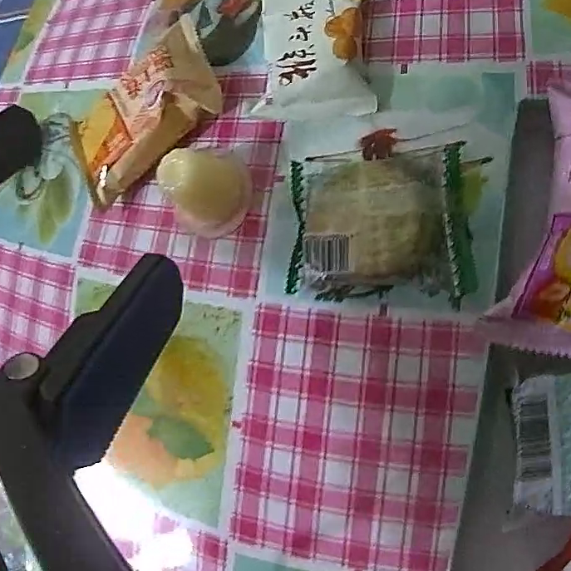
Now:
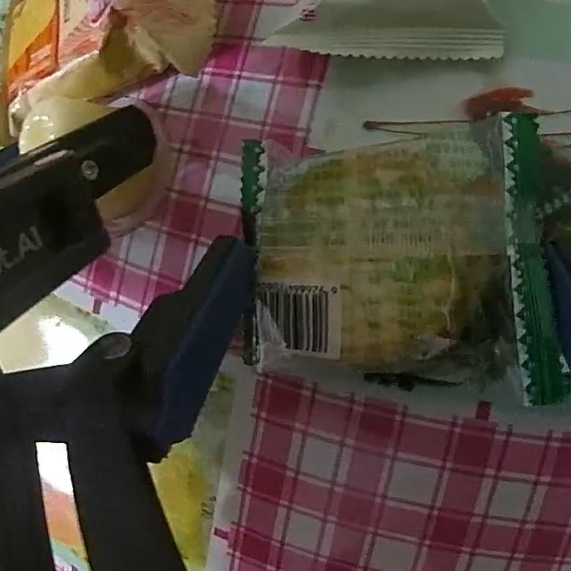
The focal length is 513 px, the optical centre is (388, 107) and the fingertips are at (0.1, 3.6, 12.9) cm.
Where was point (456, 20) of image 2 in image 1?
[348, 95]
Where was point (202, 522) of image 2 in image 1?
[223, 418]
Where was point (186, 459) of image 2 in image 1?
[213, 373]
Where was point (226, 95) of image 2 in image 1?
[229, 151]
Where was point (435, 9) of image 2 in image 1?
[335, 91]
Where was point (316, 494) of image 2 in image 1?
[293, 379]
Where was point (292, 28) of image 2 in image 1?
[262, 109]
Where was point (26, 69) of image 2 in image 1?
[106, 155]
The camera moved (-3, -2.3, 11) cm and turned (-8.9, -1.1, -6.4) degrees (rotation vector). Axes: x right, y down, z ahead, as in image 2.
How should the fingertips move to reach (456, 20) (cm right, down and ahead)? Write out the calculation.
In image 1: (348, 95)
Lens distortion: small
With the camera's turn undone = (348, 95) rotated by (8.9, 1.1, 6.4) degrees = (363, 11)
Shift in x = 363 - 456 = -93 px
Pixels from centre = 363 - 388 = -25 px
Depth = (focal length · move right - pixels from centre · move ahead) / shift = (513 · (-3) - (-25) · 11) / (-93) = (-1539 - (-275)) / (-93) = -1264 / (-93) = 13.6 cm
Right of the camera = (x - centre x) · depth / focal length = (456 - 388) · 13.6 / 513 = 1.8 cm
Down from the camera = (y - centre y) · depth / focal length = (20 - 107) · 13.6 / 513 = -2.3 cm
Offset = (right, down, depth) - fingertips = (1.8, -2.3, 13.6) - (0.1, 3.6, 12.9) = (1.7, -5.9, 0.7) cm
Between the fingers? no
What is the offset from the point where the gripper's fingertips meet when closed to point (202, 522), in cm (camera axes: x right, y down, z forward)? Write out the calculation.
In image 1: (223, 418)
Lens distortion: too large to triangulate
Estimated depth ≈ 11.0 cm
Right of the camera ≈ -5.7 cm
Down from the camera ≈ 12.6 cm
Offset = (right, down, depth) - fingertips = (-5.7, 12.6, 11.0) - (0.1, 3.6, 12.9) = (-5.8, 9.0, -1.9) cm
Between the fingers? no
